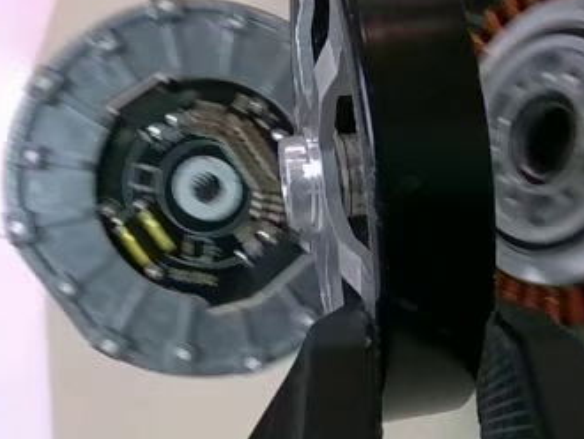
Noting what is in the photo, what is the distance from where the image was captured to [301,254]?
17.4 centimetres

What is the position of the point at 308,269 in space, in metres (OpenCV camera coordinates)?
(0.005, 0.013, 0.173)

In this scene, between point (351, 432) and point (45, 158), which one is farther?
point (45, 158)

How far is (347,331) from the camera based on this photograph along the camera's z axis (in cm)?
8.3

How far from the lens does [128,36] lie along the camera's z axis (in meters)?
0.170

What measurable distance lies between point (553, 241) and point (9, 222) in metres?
0.119

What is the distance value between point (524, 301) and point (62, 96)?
0.375 feet

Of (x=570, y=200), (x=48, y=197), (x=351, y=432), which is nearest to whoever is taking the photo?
(x=351, y=432)

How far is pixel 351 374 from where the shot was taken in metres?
0.074

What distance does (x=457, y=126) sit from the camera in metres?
0.081

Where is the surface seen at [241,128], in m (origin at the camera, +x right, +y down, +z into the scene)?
(-0.012, -0.022, 0.175)

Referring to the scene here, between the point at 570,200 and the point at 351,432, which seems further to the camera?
the point at 570,200

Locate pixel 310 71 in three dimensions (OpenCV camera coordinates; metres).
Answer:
(0.004, -0.031, 0.150)

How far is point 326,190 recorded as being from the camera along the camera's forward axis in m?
0.138

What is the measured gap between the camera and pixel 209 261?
0.173m

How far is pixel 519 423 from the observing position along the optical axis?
7.1 centimetres

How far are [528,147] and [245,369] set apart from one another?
84 millimetres

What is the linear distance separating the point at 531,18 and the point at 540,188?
0.121ft

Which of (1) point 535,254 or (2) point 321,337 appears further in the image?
(1) point 535,254

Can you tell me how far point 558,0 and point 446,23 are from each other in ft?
0.222

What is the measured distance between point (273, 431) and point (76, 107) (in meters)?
0.118

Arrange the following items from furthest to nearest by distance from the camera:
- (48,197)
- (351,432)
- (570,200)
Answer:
1. (48,197)
2. (570,200)
3. (351,432)

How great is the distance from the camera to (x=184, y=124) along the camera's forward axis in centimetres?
17.4
